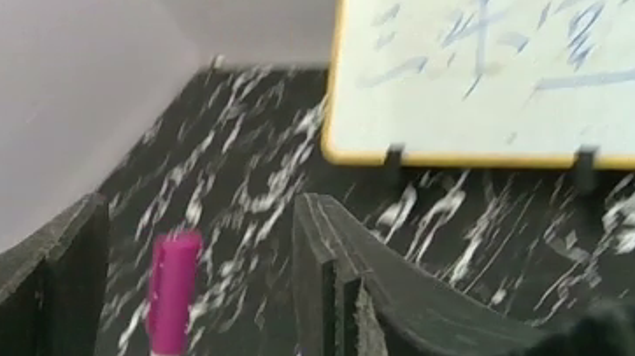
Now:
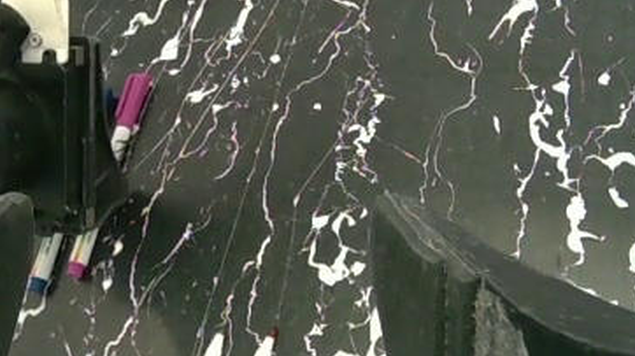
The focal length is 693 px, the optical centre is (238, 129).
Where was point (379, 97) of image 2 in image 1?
hidden
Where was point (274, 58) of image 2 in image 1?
[498, 296]
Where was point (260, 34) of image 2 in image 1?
[485, 270]
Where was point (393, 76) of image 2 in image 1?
hidden
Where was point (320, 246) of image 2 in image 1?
out of view
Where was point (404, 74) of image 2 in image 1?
hidden
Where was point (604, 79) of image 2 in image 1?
out of view
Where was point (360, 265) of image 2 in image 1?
out of view
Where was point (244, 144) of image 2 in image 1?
out of view
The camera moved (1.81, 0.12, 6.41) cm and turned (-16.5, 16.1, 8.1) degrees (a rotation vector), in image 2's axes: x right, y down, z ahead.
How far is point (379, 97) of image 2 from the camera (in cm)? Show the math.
In image 1: hidden, so can't triangulate
Depth by eye ≈ 40.2 cm
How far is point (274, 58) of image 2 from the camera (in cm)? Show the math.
In image 1: (498, 296)
Lens distortion: small
With the camera's turn undone = (498, 296) rotated by (16.5, -16.1, -8.1) degrees = (294, 67)
Parallax in x = 294 - 274 = 20 px
Pixels from centre = 294 - 238 = 56 px
Depth = (focal length * move right - pixels from centre * move ahead) / parallax = (693 * 1.81 - 56 * 6.41) / 20 = (1254.33 - 358.96) / 20 = 895.37 / 20 = 44.8 cm
